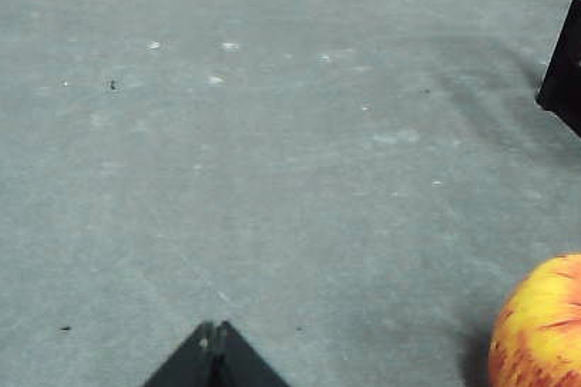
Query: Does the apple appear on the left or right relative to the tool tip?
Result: right
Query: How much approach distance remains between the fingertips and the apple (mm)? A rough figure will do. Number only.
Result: 58
